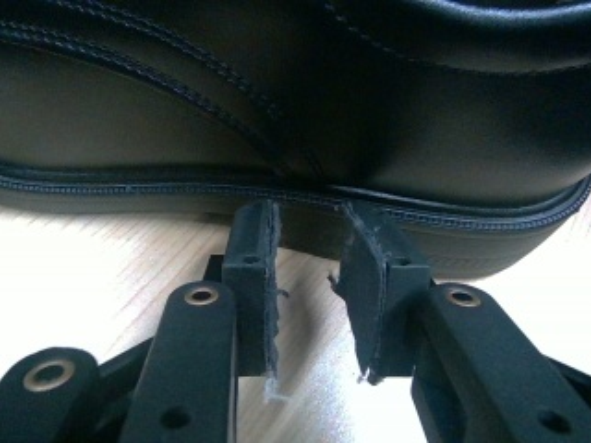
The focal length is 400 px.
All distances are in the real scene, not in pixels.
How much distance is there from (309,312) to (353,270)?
0.169 ft

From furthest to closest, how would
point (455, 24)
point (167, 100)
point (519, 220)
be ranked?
point (519, 220), point (167, 100), point (455, 24)

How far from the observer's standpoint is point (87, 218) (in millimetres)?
135

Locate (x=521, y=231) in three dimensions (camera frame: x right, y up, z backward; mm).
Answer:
(56, -3, -103)

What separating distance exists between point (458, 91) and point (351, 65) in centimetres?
2.0

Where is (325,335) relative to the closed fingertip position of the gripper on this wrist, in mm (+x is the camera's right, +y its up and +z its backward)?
(7, -31, -24)

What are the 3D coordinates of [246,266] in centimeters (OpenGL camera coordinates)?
(-0.9, -0.8, -7.4)

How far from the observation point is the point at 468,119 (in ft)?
0.294

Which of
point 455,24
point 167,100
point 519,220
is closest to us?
point 455,24

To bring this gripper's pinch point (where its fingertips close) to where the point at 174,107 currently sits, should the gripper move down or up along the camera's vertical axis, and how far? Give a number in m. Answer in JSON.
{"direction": "up", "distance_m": 0.031}

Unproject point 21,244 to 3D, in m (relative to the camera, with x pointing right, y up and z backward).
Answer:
(-0.090, -0.008, -0.126)

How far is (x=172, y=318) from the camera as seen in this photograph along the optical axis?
0.215ft

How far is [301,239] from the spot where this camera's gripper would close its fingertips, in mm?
13

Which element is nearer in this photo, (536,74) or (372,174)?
(536,74)

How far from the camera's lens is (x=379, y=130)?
0.319ft

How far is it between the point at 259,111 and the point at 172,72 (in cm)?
1.8

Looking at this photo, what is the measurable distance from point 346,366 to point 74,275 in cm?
9.3

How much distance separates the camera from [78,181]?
118 millimetres

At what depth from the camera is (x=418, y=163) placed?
0.294 ft

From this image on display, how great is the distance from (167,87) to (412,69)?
45 mm

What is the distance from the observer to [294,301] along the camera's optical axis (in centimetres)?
14.1

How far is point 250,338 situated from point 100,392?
0.095ft

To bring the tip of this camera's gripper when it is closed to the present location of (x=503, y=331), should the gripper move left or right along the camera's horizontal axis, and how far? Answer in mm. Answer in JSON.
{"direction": "right", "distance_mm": 30}

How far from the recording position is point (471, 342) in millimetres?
63

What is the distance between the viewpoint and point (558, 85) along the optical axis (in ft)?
0.236
